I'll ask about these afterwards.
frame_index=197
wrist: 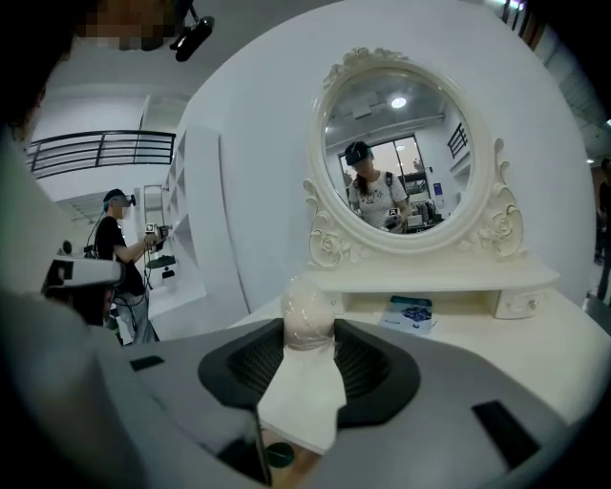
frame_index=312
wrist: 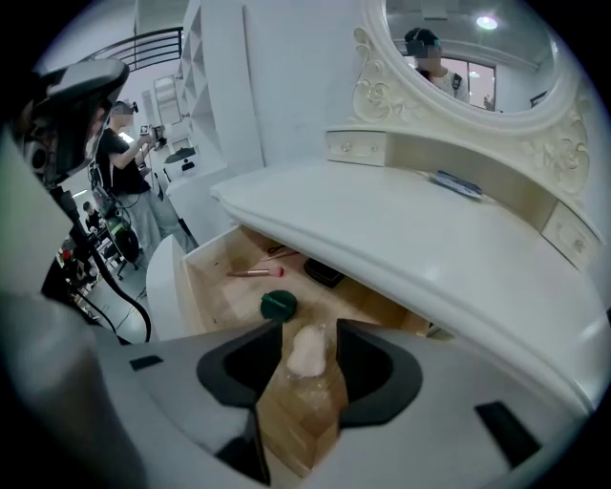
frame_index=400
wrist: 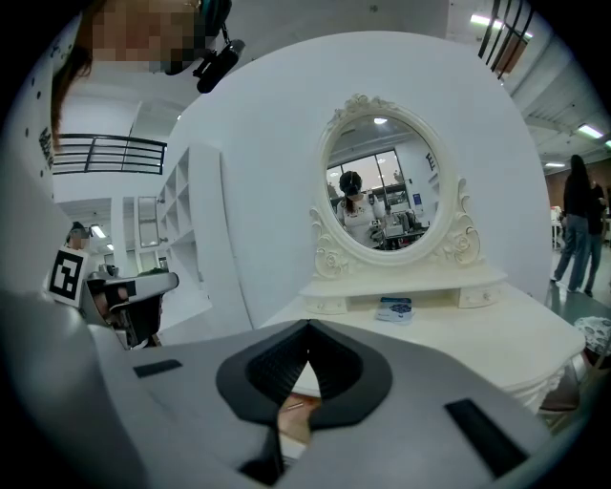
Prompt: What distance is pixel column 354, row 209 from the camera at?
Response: About 557 millimeters.

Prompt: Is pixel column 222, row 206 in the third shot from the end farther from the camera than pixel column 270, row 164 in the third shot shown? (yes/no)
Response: Yes.

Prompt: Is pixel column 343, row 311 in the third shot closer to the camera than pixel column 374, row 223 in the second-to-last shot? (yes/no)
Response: No.

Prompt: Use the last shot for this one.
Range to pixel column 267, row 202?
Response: About 754 millimeters.

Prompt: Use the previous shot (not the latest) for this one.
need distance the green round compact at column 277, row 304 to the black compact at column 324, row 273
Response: About 86 millimeters.

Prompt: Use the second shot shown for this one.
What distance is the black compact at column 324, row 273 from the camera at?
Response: About 229 millimeters.

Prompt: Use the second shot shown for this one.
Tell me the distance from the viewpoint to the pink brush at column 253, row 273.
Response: About 252 millimeters.

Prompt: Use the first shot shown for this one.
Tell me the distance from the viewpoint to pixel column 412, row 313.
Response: About 286 millimeters.

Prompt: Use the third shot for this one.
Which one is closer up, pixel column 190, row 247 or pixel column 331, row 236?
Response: Pixel column 331, row 236.

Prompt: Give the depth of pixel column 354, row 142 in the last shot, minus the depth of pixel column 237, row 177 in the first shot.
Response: -234 millimeters.

